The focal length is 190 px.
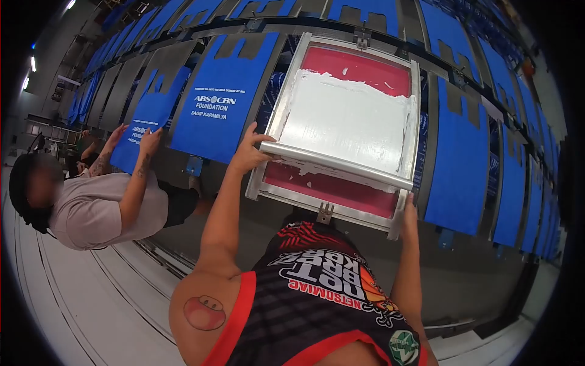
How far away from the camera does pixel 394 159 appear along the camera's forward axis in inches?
20.29

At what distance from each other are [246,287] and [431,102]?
0.804 m

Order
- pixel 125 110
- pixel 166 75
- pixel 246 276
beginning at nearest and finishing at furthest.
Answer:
1. pixel 246 276
2. pixel 166 75
3. pixel 125 110

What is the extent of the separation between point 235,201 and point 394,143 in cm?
50.3

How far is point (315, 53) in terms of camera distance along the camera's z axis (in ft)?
1.896

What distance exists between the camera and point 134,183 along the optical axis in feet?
1.689

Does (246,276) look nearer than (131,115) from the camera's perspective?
Yes

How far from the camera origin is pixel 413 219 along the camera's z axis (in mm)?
411

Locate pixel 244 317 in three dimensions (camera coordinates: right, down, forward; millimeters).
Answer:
(-43, 133, 148)

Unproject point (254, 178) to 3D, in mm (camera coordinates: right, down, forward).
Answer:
(-97, -15, 554)

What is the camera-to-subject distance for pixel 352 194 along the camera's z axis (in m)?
0.531

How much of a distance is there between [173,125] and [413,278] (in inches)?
39.46

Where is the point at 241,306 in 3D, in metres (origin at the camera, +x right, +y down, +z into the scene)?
(-0.047, 0.128, 0.161)

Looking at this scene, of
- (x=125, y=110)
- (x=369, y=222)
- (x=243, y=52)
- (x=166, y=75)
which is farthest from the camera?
(x=125, y=110)

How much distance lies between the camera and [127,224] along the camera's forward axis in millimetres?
469

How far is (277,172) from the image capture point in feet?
1.873

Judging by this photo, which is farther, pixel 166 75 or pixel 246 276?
pixel 166 75

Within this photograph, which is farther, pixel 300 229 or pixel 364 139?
pixel 300 229

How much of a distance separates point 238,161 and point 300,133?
0.764 ft

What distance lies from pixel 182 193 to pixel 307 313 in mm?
1217

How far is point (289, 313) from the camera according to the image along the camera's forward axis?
16.4 centimetres

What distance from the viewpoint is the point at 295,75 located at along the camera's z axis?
22.04 inches

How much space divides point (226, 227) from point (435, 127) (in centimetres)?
74.9
